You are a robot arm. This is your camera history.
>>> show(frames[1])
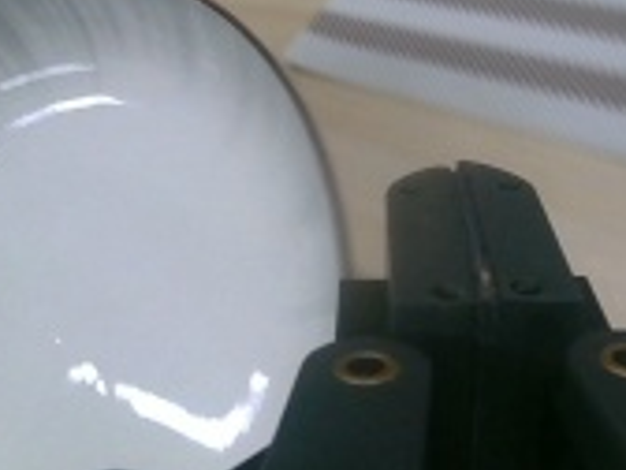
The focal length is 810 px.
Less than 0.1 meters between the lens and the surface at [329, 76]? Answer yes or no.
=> no
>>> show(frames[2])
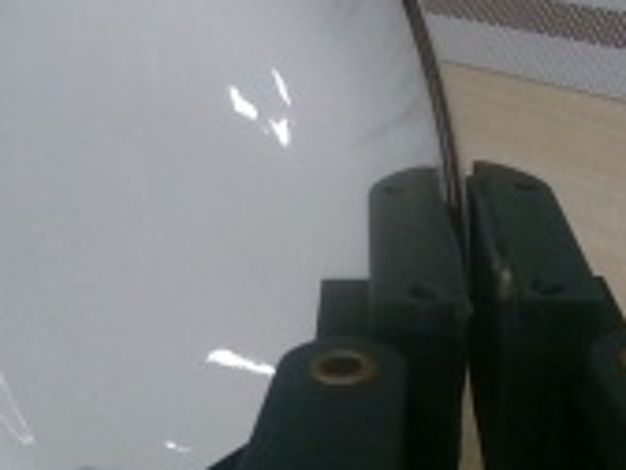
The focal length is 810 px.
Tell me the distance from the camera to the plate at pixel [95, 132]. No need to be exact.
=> ~0.18 meters
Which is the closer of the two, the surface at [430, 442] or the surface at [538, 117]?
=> the surface at [430, 442]
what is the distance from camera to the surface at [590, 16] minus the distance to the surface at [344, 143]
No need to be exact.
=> ~0.07 meters
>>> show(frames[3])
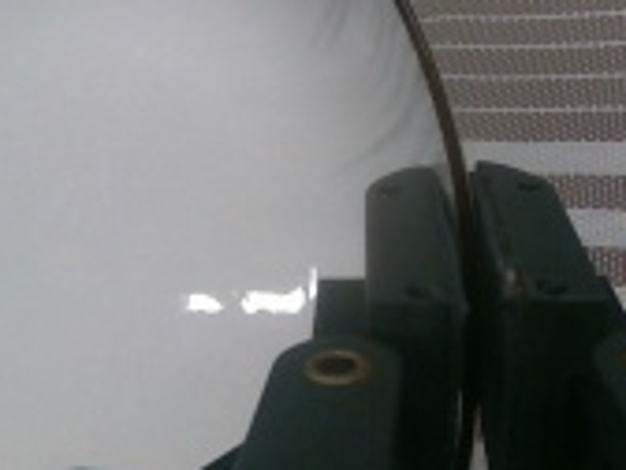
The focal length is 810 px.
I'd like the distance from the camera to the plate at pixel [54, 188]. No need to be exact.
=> ~0.18 meters
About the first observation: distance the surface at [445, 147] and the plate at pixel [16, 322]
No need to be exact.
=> ~0.13 meters
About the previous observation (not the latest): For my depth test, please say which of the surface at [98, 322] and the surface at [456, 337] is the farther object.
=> the surface at [98, 322]
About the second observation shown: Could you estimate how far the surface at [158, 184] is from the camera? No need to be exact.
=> ~0.17 meters
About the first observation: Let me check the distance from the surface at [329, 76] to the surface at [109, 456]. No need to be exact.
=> ~0.14 meters
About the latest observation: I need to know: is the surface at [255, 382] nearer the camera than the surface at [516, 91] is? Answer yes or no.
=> yes
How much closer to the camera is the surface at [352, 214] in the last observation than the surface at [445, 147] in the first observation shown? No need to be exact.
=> 0.10 meters
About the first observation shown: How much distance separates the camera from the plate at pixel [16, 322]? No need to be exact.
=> ~0.23 meters
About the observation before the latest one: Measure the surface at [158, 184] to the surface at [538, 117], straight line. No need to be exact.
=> ~0.10 meters
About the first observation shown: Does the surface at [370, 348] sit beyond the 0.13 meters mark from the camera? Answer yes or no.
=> no
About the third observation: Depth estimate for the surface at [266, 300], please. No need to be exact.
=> ~0.16 meters
